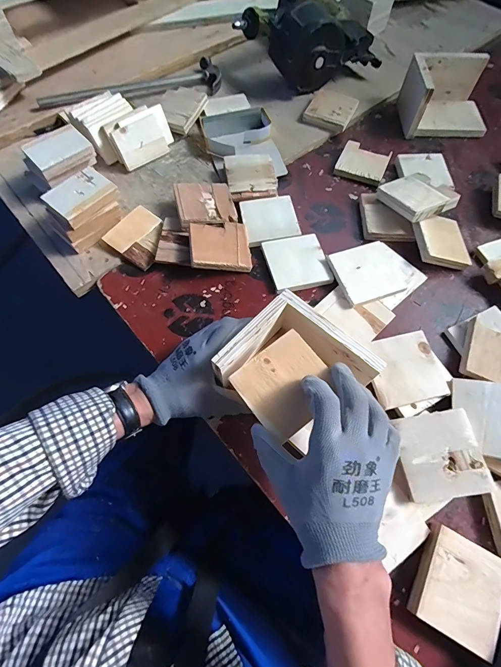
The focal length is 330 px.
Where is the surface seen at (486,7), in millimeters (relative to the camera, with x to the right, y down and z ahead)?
(614, -850, 864)

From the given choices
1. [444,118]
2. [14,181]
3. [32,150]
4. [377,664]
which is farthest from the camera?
[444,118]

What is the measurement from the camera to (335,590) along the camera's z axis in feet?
0.835

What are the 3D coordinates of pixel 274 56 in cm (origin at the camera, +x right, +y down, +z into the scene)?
(5.0, -56.7, 67.7)

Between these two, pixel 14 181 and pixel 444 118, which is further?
pixel 444 118

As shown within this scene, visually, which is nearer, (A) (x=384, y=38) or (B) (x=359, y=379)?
(B) (x=359, y=379)

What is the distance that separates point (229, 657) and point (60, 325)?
3.260 ft

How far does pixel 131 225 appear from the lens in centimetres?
53.0

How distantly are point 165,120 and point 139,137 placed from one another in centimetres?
6.9

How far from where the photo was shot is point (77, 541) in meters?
0.435

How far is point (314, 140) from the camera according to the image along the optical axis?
0.651 meters

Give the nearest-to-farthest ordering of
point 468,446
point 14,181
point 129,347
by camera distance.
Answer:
1. point 468,446
2. point 14,181
3. point 129,347

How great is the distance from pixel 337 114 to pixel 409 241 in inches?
12.43

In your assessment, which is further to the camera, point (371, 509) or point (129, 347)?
point (129, 347)

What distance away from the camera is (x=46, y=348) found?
106.6 centimetres

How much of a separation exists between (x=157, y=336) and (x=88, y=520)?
26.7 centimetres

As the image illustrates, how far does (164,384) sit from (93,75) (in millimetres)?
715

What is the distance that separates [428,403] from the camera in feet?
1.387

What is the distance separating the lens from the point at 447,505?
15.08 inches

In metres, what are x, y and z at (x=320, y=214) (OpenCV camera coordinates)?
(0.120, -0.205, 0.569)

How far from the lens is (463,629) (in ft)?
1.079

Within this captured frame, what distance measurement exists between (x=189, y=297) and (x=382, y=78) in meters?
0.689

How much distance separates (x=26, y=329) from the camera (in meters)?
1.045
